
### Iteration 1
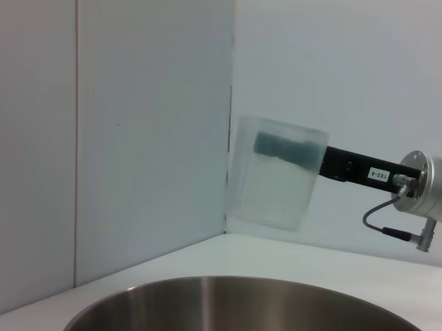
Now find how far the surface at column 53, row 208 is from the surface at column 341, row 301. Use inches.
13.9 in.
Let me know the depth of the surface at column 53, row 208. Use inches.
22.7 in.
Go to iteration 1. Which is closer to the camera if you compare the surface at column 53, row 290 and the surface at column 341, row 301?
The surface at column 341, row 301.

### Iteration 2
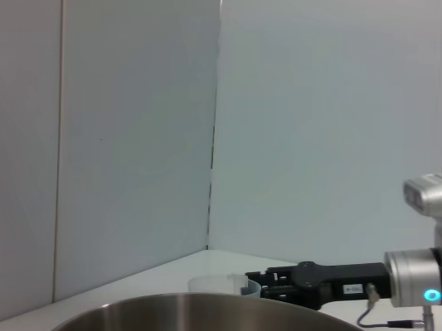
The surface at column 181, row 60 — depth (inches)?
32.3 in.
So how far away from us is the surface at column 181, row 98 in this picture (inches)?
32.7 in.
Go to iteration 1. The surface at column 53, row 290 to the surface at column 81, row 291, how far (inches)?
1.4 in.

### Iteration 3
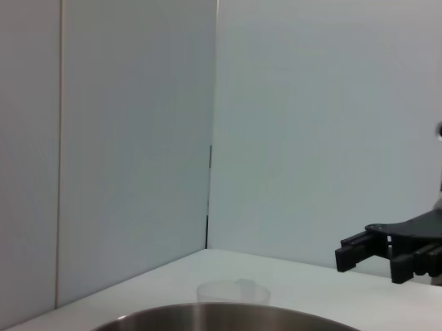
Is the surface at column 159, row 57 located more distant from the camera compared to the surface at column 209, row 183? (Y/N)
N.

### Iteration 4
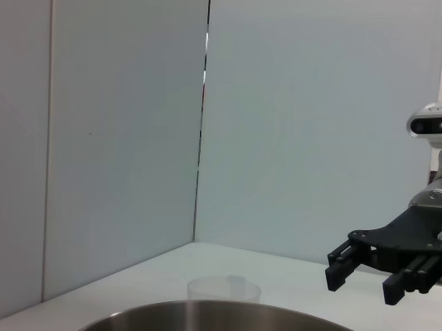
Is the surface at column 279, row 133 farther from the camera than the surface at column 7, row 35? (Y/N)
Y.
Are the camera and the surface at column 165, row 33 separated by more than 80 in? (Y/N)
N.
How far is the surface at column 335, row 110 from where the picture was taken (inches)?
32.7 in.
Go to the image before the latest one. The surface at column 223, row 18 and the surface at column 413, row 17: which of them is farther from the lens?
The surface at column 223, row 18.
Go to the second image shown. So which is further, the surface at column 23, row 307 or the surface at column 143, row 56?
The surface at column 143, row 56.
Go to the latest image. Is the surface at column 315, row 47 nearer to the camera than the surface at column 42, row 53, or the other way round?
The surface at column 42, row 53.
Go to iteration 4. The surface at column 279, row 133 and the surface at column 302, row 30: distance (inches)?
6.7 in.
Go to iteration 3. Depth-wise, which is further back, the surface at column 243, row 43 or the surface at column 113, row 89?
The surface at column 243, row 43.
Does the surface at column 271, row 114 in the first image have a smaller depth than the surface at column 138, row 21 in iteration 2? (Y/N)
N.
